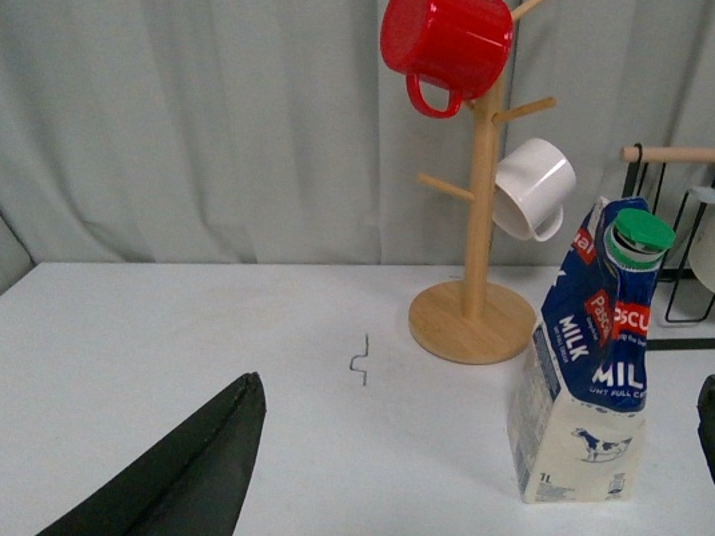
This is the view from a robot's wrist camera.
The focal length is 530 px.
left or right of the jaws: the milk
right
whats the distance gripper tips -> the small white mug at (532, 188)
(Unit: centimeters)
37.9 cm
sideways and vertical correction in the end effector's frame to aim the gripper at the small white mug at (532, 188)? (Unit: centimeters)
right: 8.7 cm / down: 10.2 cm
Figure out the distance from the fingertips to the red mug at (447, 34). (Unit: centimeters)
30.0 cm
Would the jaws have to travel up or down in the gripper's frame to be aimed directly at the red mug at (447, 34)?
up
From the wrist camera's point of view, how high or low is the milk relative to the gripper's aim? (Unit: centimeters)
down: 13.5 cm
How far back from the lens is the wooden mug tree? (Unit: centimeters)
48.7 cm
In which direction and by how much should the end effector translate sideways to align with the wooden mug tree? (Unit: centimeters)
right: 4.1 cm
